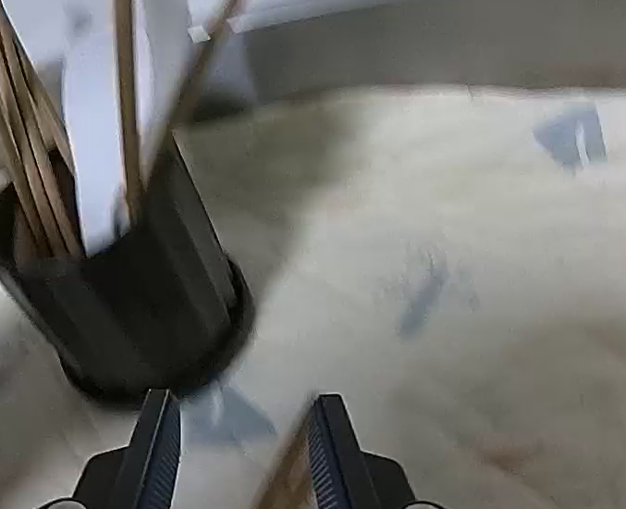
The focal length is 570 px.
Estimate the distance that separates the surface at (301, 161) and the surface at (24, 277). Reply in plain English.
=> They're about 7.7 inches apart.
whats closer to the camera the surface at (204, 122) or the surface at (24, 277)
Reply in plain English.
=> That would be the surface at (24, 277).
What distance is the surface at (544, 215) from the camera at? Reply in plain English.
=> About 12.0 inches from the camera.
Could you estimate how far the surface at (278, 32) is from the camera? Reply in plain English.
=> Its depth is about 12.3 inches.
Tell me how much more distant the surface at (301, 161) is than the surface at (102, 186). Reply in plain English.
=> Around 4.1 inches, I think.
